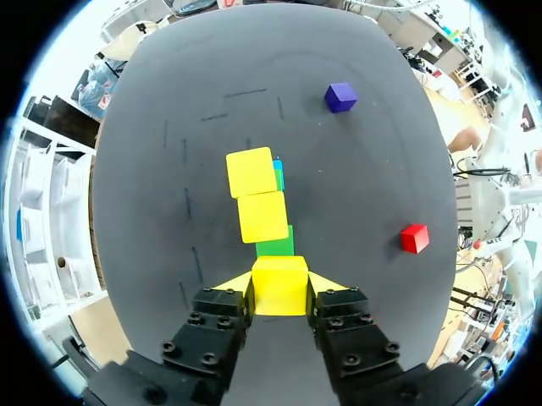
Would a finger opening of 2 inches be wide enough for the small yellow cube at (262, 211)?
Yep

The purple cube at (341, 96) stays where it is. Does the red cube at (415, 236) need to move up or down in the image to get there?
Up

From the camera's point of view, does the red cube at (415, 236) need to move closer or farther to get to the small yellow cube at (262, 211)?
Closer

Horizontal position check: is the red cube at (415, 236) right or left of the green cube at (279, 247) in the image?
Right

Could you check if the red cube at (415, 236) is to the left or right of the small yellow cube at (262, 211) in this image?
Right

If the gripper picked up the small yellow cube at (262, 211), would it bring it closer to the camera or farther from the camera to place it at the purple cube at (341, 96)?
Farther

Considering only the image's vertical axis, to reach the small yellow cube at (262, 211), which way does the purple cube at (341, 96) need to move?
Down

